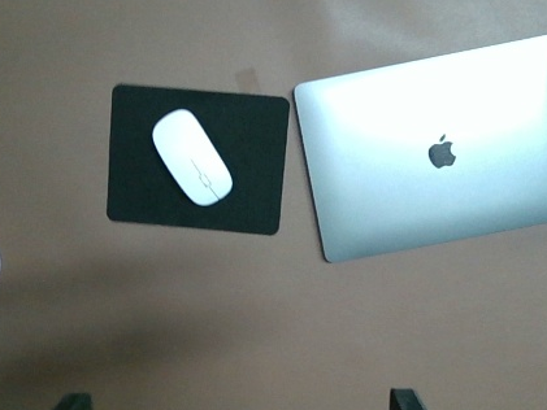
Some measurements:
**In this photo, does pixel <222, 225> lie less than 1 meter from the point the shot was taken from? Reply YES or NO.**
YES

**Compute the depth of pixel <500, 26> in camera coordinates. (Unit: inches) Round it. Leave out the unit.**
22

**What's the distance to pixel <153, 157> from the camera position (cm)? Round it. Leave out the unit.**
59

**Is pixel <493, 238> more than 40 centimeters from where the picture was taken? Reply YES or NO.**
YES

